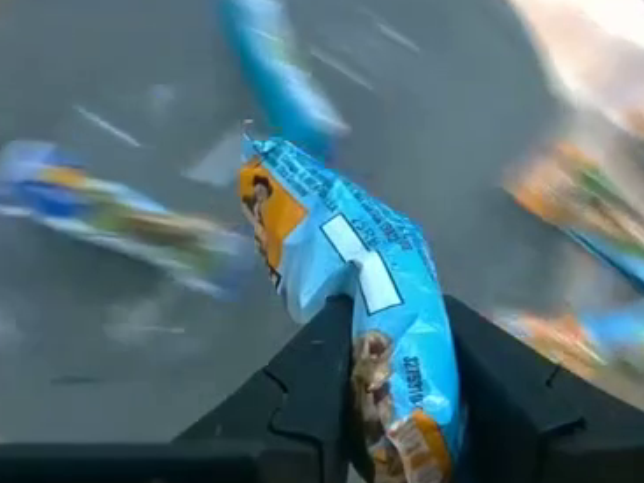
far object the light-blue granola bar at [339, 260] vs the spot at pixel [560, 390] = the light-blue granola bar at [339, 260]
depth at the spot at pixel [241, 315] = 29 centimetres
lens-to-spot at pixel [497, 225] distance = 30 centimetres
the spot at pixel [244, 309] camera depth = 29 centimetres
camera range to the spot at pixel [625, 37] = 33 centimetres
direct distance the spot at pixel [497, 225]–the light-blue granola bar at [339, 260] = 20 centimetres
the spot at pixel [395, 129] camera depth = 32 centimetres
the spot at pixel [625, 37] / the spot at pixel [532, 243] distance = 15 centimetres
